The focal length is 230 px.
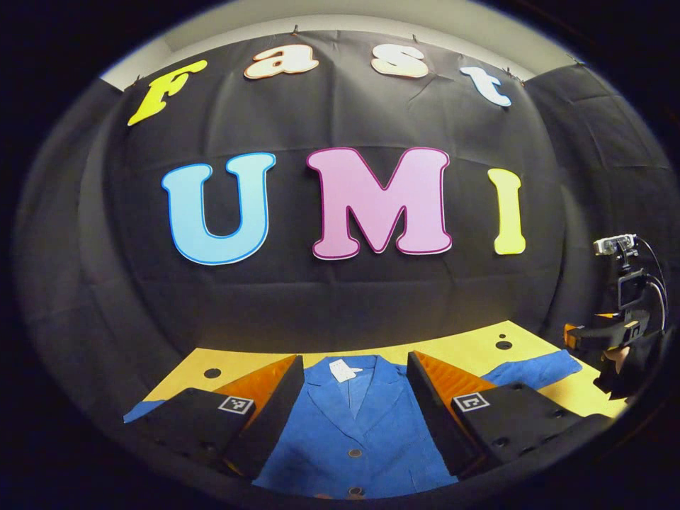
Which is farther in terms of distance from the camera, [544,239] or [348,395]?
[544,239]

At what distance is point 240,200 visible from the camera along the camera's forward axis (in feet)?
1.745

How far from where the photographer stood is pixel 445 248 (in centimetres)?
56.2

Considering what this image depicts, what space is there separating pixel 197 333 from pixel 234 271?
12.82 inches

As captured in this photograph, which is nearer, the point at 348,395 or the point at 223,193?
the point at 348,395

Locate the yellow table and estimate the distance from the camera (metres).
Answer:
(465, 350), 0.528 metres

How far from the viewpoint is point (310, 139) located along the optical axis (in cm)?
51.9

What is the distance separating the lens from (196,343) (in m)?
0.632

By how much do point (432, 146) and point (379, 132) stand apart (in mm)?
154

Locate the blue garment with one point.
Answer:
[363,432]

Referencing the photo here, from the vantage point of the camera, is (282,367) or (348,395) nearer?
(282,367)

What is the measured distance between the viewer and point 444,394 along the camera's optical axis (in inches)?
3.07

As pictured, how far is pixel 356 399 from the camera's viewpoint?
0.417m

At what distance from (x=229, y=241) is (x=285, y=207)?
0.181 meters

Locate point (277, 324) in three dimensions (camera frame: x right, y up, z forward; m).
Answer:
(-0.182, -0.223, 0.606)

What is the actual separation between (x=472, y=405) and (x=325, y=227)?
52.5cm

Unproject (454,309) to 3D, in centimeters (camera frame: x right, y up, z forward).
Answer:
(34.4, -18.8, 60.3)

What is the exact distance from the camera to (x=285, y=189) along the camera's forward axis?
0.543m

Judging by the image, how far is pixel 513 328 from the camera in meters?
0.573
